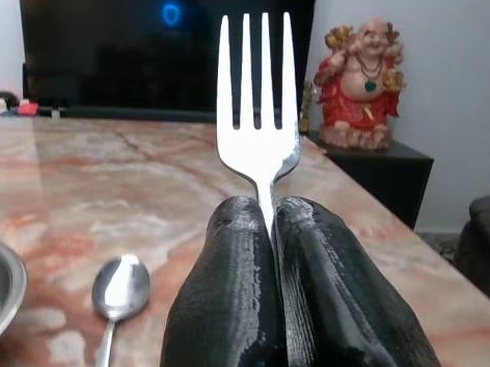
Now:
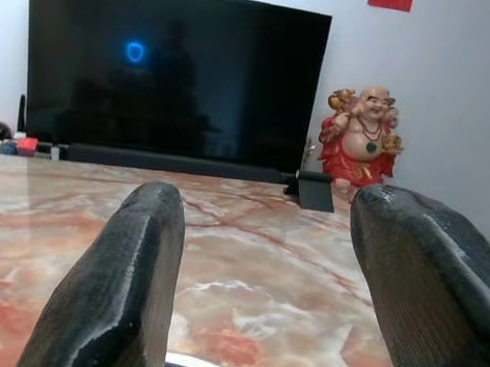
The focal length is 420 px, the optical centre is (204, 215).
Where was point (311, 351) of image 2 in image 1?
[142, 248]
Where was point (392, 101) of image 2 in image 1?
[396, 34]
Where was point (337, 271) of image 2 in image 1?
[230, 191]
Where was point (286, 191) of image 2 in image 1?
hidden
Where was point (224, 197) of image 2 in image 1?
[171, 138]
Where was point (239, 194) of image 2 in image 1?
[190, 135]
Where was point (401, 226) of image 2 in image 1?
on the gripper
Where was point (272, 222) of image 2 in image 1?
[201, 156]
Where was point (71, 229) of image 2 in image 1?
out of view
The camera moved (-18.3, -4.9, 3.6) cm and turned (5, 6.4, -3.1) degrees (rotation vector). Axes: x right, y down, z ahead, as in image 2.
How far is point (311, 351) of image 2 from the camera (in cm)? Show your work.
Match in image 1: (142, 248)
Lens distortion: small
Corrected for the turn = (142, 248) rotated by (-5, -6.4, 3.1) degrees = (89, 282)
Shift in x = 89 - 311 = -222 px
Pixels from centre = 89 - 204 = -115 px
Depth = (focal length * move right - pixels from centre * move ahead) / shift = (420 * (-18.3) - (-115) * 3.6) / (-222) = (-7686 - (-414)) / (-222) = -7272 / (-222) = 32.8 cm
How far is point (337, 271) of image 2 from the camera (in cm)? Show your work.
Match in image 1: (230, 191)
Lens distortion: small
Corrected for the turn = (230, 191) rotated by (-5, -6.4, 3.1) degrees = (183, 228)
Shift in x = 183 - 337 = -154 px
Pixels from centre = 183 - 204 = -21 px
Depth = (focal length * move right - pixels from centre * move ahead) / shift = (420 * (-18.3) - (-21) * 3.6) / (-154) = (-7686 - (-75.6)) / (-154) = -7610.4 / (-154) = 49.4 cm
